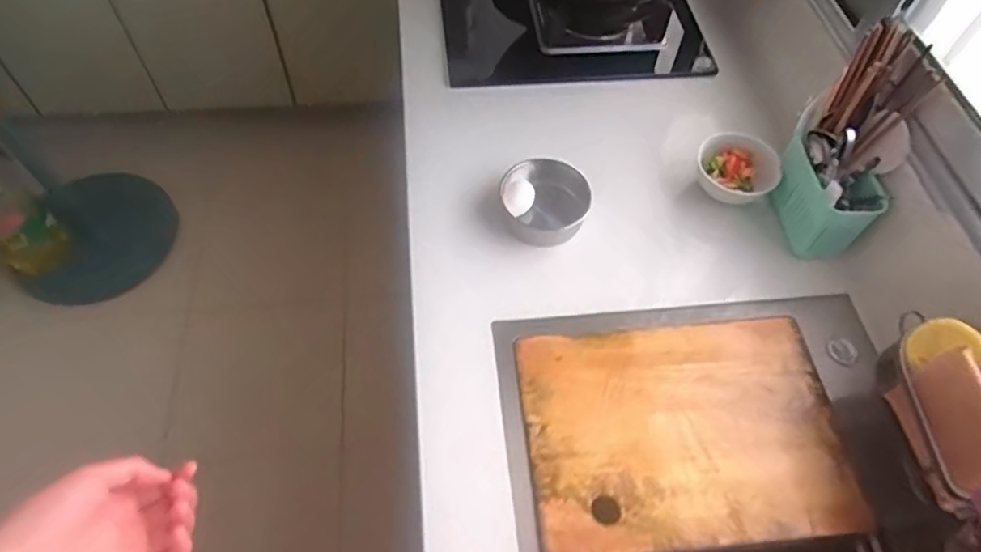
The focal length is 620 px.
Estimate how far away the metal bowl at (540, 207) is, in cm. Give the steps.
Opposite edges: (499, 199), (592, 199)
Actual size ≈ 12.2 cm
Apparent size = 592 - 499 = 93 px
Distance from the camera = focal length · actual size / apparent size = 620 · 12.2 / 93 = 81.3 cm
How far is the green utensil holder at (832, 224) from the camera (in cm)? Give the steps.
Opposite edges: (782, 153), (887, 210)
Actual size ≈ 15.3 cm
Apparent size = √((887 - 782)² + (210 - 153)²) = 119 px
Distance from the camera = focal length · actual size / apparent size = 620 · 15.3 / 119 = 79.7 cm
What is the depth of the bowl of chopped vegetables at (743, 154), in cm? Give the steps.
Opposite edges: (696, 169), (781, 169)
Actual size ≈ 11.8 cm
Apparent size = 781 - 696 = 85 px
Distance from the camera = focal length · actual size / apparent size = 620 · 11.8 / 85 = 86.1 cm
